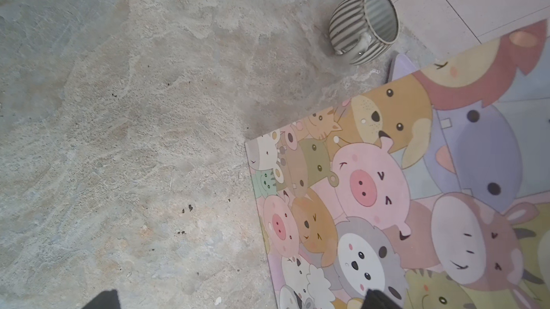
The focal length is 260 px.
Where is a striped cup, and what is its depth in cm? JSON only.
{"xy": [362, 25], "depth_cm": 38.6}
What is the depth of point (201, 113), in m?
0.30
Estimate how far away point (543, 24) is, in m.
0.11
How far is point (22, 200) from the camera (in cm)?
21.4
